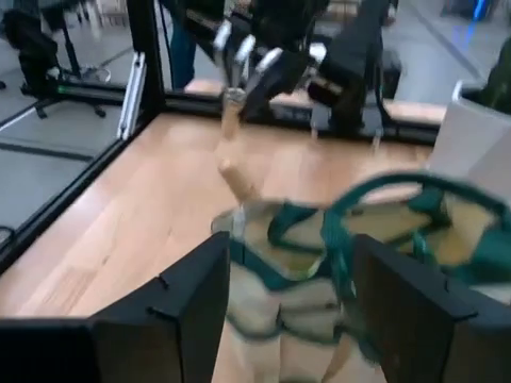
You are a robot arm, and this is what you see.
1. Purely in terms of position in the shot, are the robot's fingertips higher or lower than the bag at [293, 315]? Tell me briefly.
The robot's fingertips are higher in the shot.
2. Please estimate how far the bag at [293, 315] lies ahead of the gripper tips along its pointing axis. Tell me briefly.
Around 7.3 cm forward.
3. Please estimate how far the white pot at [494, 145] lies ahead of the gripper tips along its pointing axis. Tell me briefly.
Around 29.2 cm forward.
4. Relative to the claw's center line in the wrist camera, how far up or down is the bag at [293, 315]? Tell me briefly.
8.9 cm down in the wrist view.
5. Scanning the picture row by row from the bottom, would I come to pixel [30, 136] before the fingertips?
No.
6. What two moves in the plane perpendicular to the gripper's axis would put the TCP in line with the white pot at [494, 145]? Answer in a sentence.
The gripper should go 25.6 cm to the right and 3.5 cm down.
